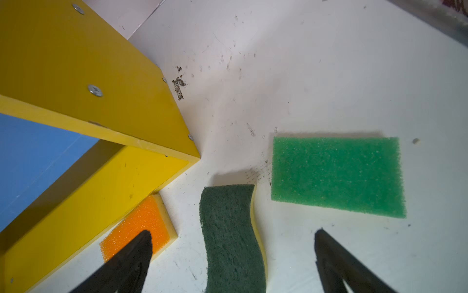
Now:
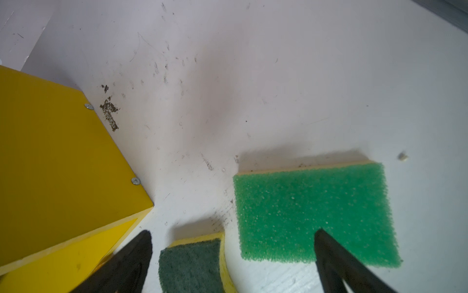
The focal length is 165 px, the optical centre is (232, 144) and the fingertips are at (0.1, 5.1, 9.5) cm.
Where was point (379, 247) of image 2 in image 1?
[389, 201]
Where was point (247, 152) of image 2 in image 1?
[285, 126]
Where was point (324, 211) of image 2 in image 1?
[345, 168]
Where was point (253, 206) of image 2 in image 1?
[287, 160]
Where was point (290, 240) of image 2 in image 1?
[314, 188]
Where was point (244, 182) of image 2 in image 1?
[282, 141]
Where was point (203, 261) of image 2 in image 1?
[238, 197]
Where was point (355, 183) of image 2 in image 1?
[374, 149]
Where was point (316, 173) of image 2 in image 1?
[343, 140]
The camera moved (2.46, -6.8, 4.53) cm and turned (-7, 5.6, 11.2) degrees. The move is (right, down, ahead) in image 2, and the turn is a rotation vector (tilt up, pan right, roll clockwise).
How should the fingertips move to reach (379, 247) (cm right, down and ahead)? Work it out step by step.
In image 1: (389, 201)
Lens distortion: small
Without the rotation = (389, 201) rotated by (7, -5.6, -11.2) degrees = (363, 149)
Disparity in y = 149 - 247 = -98 px
Pixels from centre = 149 - 144 = 5 px
Depth = (focal length · move down - pixels from centre · move ahead) / disparity = (165 · (-6.8) - 5 · 4.53) / (-98) = (-1122 - 22.65) / (-98) = -1144.65 / (-98) = 11.7 cm
Right of the camera ≈ 10.5 cm
Down from the camera ≈ 6.9 cm
Offset = (right, down, depth) - fingertips = (10.5, 6.9, 11.7) - (0.1, 5.1, 9.5) = (10.4, 1.8, 2.2) cm
Between the fingers? no
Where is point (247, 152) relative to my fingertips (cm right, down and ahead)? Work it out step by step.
In image 1: (285, 126)
Lens distortion: small
Without the rotation = (285, 126) rotated by (7, -5.6, -11.2) degrees = (262, 98)
Disparity in y = 98 - 152 = -54 px
Pixels from centre = 98 - 144 = -46 px
Depth = (focal length · move down - pixels from centre · move ahead) / disparity = (165 · (-6.8) - (-46) · 4.53) / (-54) = (-1122 - (-208.38)) / (-54) = -913.62 / (-54) = 16.9 cm
Right of the camera = (x - centre x) · depth / focal length = (247 - 232) · 16.9 / 165 = 1.5 cm
Down from the camera = (y - centre y) · depth / focal length = (152 - 144) · 16.9 / 165 = 0.8 cm
Offset = (right, down, depth) - fingertips = (1.5, 0.8, 16.9) - (0.1, 5.1, 9.5) = (1.4, -4.3, 7.4) cm
Between the fingers? no
